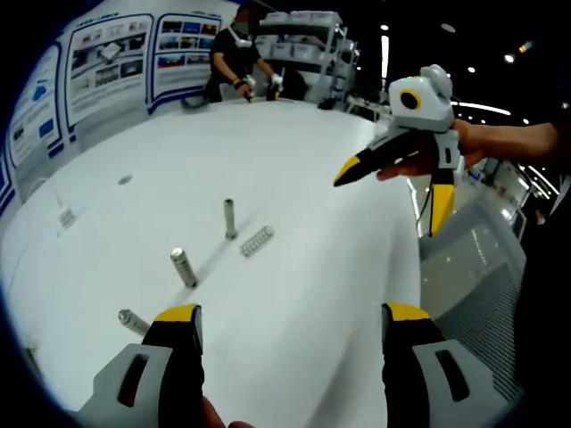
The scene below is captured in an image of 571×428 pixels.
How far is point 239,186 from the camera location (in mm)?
330

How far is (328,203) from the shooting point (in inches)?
13.08

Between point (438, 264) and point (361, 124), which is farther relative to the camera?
point (361, 124)

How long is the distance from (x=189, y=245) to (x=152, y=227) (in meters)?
0.077

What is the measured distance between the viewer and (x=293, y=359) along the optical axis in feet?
0.464

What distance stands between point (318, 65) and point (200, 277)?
242.9 cm

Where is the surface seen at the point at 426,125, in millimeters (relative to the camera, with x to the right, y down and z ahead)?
(157, -106, 153)

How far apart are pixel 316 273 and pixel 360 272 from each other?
0.204 ft

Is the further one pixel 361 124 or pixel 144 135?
pixel 361 124

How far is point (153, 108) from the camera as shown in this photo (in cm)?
142.7

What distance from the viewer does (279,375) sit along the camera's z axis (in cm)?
12.8

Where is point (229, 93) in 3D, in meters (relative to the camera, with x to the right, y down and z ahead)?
(-0.449, -0.958, 1.162)

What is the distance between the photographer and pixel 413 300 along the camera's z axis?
200 millimetres

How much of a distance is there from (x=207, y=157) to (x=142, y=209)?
0.685 feet

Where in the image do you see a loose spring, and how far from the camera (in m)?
(256, 242), 0.236 m

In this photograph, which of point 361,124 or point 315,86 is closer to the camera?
point 361,124

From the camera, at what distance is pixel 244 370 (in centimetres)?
12.7

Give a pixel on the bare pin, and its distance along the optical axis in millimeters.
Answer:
(230,218), 219 millimeters

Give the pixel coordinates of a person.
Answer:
[234, 53]

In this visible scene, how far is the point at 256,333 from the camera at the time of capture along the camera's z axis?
0.158 m
